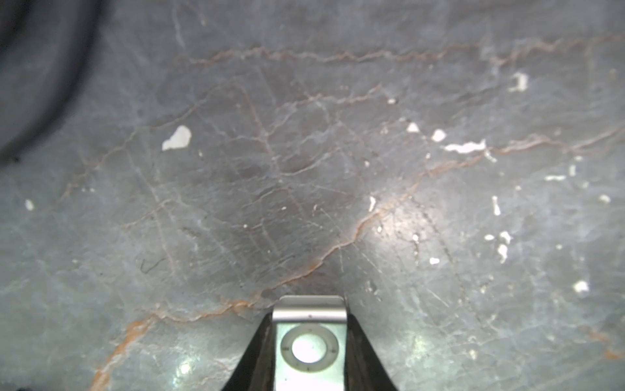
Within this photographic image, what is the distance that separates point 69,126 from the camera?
0.074 meters

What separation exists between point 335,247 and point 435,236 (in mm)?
39

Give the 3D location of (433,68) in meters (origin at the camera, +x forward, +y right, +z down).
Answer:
(0.068, 0.038, -0.038)

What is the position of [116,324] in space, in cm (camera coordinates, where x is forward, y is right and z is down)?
(9.8, -8.7, 5.3)

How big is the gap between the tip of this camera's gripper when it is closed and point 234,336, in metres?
0.035

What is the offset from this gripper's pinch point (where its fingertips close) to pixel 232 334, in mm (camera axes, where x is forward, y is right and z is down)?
(3, -35, 7)

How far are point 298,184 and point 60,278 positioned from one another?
4.22 inches

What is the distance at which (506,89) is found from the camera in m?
0.069

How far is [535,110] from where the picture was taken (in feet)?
0.233

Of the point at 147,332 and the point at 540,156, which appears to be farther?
the point at 147,332

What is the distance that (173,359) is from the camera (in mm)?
103

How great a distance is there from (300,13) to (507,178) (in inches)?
3.39

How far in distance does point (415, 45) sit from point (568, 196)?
0.076 m

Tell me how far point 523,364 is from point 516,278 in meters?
0.047

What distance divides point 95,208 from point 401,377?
0.148 metres

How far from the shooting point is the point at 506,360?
3.99 inches

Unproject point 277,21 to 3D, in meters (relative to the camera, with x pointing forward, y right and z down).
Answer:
(0.065, -0.010, -0.049)

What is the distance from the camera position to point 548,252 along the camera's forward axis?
8.5 centimetres

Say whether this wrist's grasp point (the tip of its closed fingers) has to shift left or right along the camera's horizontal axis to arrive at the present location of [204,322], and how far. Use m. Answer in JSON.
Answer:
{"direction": "left", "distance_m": 0.047}

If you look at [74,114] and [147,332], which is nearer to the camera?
[74,114]

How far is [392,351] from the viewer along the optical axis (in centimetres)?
10.0

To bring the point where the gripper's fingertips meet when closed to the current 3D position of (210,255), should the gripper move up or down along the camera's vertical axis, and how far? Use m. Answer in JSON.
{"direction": "up", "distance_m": 0.029}

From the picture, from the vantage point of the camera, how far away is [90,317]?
0.097 m

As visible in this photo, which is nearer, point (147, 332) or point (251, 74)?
point (251, 74)

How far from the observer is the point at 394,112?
72mm
